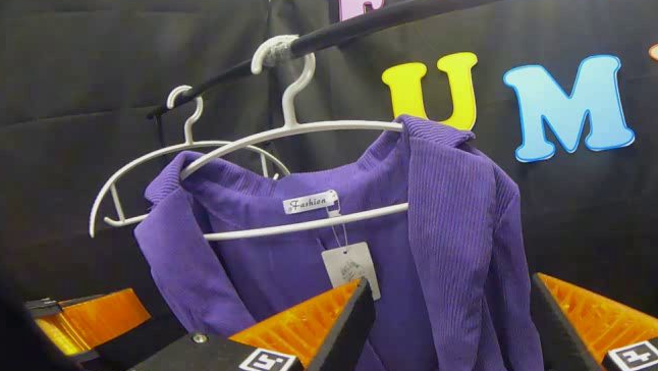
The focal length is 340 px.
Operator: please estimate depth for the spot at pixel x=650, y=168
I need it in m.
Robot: 0.601 meters
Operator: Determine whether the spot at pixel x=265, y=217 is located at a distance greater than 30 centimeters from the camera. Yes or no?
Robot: yes
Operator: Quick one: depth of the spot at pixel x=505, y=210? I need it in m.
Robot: 0.306 meters
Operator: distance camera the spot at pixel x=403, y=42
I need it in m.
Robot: 1.067 meters
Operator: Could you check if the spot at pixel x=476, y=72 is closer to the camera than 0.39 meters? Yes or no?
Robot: no
